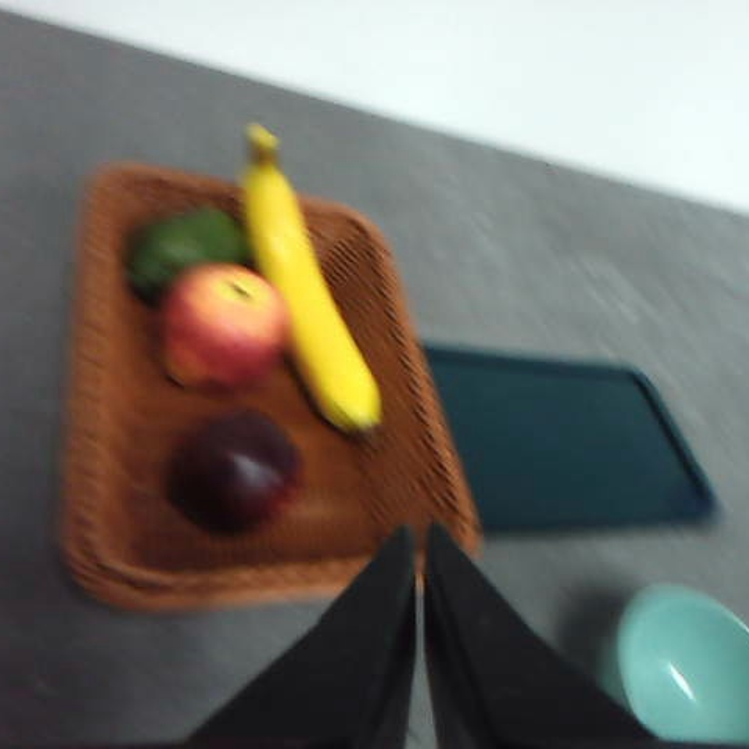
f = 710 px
<question>how much do we shift the wrist sideways to center the fingers on the brown wicker basket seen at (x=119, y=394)
[a] left 15.5 cm
[b] right 15.5 cm</question>
<answer>a</answer>
<question>Can you tell me the distance from the gripper's fingers to the green fruit?
[a] 34.6 cm
[b] 59.3 cm</question>
<answer>a</answer>
<question>Distance of the brown wicker basket from the lens?
[a] 137.0 cm
[b] 18.7 cm
[c] 70.6 cm
[d] 36.3 cm</question>
<answer>d</answer>
<question>How far does the yellow banana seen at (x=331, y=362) lie from the point of view of this shot?
[a] 42.5 cm
[b] 73.8 cm</question>
<answer>a</answer>
